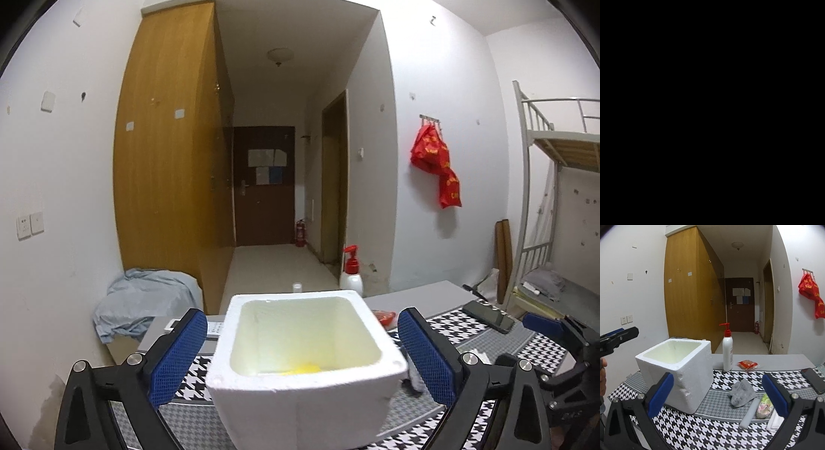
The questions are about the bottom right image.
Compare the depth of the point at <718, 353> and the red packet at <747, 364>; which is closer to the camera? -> the red packet at <747, 364>
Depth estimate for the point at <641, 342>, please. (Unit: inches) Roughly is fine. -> about 45 in
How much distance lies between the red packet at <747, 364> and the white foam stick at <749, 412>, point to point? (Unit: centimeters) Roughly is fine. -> about 24 cm
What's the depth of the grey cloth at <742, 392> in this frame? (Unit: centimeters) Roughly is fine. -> about 28 cm
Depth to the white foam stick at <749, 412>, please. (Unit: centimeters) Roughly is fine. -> about 21 cm
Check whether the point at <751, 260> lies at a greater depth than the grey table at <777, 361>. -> yes
